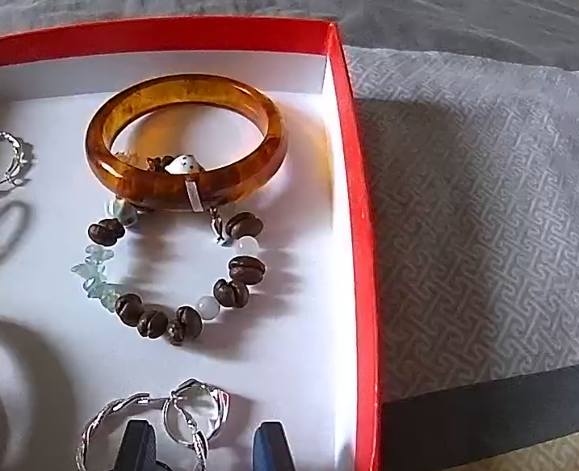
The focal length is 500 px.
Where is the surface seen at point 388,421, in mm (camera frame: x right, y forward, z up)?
(30, 136, -53)

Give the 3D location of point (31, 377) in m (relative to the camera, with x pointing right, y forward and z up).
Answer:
(-0.081, 0.138, -0.044)

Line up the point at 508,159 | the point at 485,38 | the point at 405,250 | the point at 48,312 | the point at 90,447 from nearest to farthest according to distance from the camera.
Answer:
the point at 90,447
the point at 48,312
the point at 405,250
the point at 508,159
the point at 485,38

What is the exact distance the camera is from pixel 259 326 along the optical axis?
0.507 feet

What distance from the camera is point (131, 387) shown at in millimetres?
140

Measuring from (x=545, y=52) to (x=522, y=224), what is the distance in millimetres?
175

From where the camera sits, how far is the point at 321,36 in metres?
0.20

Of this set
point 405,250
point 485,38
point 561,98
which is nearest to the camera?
point 405,250

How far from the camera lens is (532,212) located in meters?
0.19

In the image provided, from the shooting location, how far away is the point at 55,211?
0.17 m

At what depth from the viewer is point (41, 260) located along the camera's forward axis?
16.2 centimetres

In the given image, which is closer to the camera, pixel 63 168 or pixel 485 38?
pixel 63 168

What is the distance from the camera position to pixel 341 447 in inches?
5.17

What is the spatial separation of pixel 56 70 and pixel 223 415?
168 millimetres

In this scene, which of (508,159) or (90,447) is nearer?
(90,447)

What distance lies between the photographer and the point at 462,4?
0.32 m

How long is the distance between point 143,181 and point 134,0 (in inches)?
7.22

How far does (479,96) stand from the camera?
23.4 centimetres

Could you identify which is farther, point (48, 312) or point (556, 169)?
point (556, 169)

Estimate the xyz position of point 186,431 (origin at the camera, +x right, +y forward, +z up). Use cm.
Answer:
(-2.9, 13.3, -5.6)

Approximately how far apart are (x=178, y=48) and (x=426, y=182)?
0.379ft

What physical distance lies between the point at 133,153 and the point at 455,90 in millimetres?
158

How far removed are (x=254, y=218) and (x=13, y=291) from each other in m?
0.09
